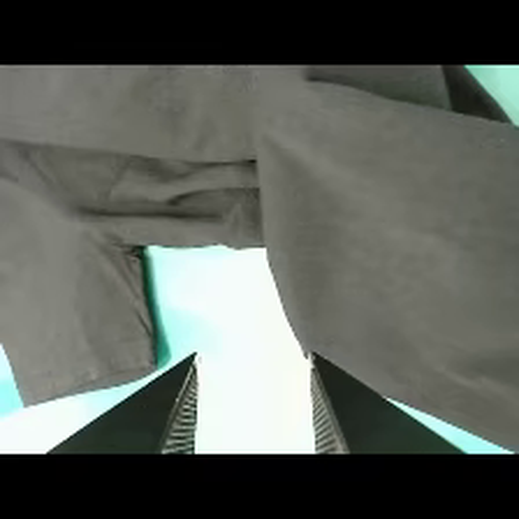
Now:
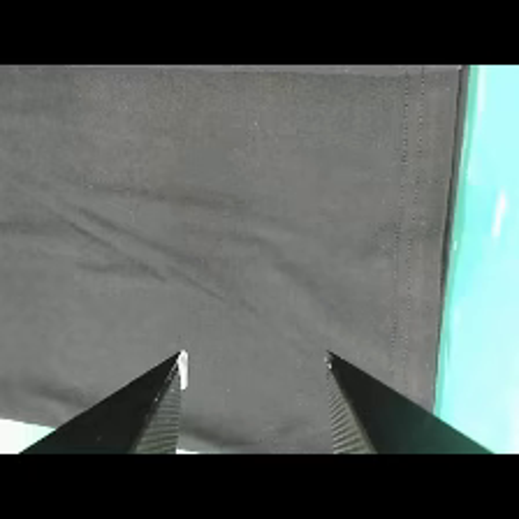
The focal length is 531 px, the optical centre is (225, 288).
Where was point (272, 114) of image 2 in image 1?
out of view
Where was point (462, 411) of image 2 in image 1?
out of view
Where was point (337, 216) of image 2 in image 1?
out of view
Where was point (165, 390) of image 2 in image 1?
on the gripper
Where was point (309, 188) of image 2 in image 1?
out of view
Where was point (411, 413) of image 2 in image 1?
on the gripper
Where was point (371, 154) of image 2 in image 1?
out of view
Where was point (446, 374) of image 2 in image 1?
out of view
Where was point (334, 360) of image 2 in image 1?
on the gripper
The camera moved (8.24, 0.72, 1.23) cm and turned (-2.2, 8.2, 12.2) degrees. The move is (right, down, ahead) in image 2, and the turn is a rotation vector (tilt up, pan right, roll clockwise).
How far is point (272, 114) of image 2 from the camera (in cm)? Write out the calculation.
In image 1: out of view, so can't triangulate
Depth ≈ 27.7 cm
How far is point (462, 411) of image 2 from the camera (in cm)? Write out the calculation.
In image 1: out of view, so can't triangulate
Depth ≈ 30.1 cm
